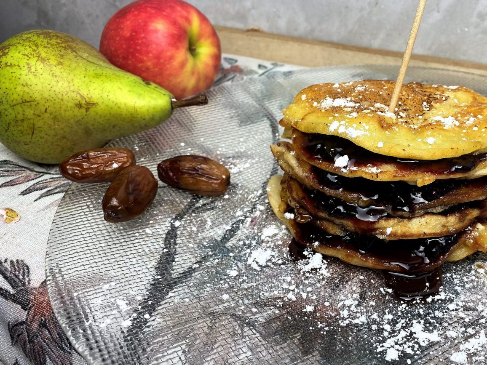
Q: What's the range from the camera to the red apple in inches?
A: 17.0 inches
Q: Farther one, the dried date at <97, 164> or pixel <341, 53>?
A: pixel <341, 53>
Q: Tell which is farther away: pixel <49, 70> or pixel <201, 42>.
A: pixel <201, 42>
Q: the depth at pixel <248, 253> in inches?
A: 13.1 inches
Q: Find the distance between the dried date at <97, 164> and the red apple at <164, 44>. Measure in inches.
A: 4.0 inches
